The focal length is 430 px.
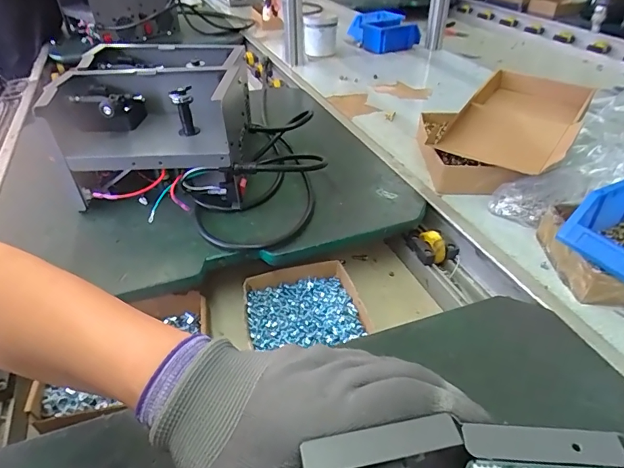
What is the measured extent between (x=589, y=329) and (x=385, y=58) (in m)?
1.017

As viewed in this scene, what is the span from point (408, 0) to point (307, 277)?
1.581 meters

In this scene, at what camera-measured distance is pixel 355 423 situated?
0.195 meters

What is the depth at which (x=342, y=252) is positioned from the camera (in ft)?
2.044

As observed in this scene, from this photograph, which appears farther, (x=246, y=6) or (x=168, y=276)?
(x=246, y=6)

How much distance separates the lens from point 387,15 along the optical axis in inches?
51.29

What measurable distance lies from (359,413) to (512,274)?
15.49 inches

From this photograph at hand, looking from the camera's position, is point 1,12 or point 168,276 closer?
point 168,276

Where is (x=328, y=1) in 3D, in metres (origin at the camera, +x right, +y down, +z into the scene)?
(0.065, -0.899, 1.658)

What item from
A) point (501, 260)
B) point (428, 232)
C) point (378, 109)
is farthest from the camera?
point (378, 109)

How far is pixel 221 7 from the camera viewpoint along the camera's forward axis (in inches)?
71.32

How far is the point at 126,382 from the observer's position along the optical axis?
0.769 feet

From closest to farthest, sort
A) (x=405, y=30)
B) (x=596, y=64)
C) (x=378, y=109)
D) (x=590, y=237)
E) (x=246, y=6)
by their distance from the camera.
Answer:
(x=590, y=237) < (x=378, y=109) < (x=405, y=30) < (x=596, y=64) < (x=246, y=6)

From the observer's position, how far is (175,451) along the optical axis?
0.688 feet

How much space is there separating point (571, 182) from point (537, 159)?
0.142 metres

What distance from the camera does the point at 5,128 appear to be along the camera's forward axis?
0.861 meters

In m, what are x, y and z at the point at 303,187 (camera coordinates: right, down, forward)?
(-0.013, -0.071, 0.655)

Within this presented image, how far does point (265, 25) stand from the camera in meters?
1.394

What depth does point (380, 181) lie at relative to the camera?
2.282ft

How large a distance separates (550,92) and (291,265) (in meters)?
0.588

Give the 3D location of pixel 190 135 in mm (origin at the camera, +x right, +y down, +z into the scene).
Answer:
(-170, -138, 602)

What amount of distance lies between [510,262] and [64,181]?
723 mm

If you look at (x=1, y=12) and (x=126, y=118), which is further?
(x=1, y=12)
